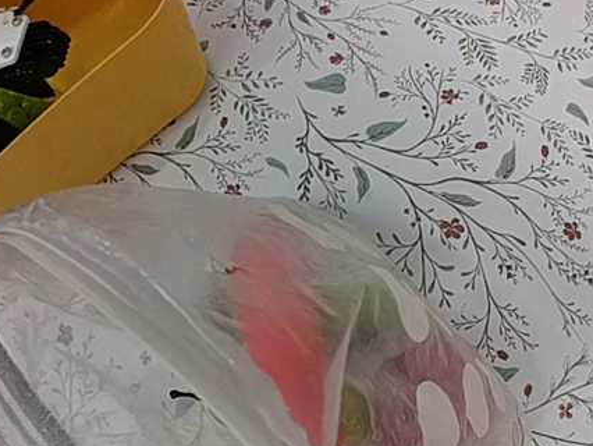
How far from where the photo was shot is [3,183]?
29.2cm

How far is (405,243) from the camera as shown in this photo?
32.3 cm

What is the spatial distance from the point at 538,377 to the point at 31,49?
394mm

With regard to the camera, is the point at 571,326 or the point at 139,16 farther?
the point at 139,16

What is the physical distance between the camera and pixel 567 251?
11.72 inches

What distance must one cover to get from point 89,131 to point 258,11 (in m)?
0.190

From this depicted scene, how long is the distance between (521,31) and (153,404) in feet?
1.375

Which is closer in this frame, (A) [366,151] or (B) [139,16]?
(A) [366,151]

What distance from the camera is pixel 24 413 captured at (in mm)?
330

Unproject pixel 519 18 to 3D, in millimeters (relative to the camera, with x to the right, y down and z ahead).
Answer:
(191, -178, 353)

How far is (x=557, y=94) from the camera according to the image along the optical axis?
0.329 m

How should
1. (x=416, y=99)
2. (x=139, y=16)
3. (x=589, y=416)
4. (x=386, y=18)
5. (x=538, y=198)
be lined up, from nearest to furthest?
(x=589, y=416)
(x=538, y=198)
(x=416, y=99)
(x=386, y=18)
(x=139, y=16)

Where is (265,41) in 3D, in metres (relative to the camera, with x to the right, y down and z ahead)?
(-0.028, -0.158, 0.392)

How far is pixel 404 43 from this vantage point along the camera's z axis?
0.366 meters

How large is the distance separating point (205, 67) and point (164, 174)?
9.4cm

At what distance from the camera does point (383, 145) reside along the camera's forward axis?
0.345m

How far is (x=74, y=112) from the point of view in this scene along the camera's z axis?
29.1 centimetres

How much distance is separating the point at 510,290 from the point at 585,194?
95 millimetres

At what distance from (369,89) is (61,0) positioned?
0.317 meters

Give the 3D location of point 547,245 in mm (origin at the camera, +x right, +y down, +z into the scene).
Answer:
(177, 15, 302)

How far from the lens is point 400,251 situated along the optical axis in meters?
0.322

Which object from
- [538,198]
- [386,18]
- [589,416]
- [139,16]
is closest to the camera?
[589,416]

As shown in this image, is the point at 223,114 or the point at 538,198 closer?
the point at 538,198
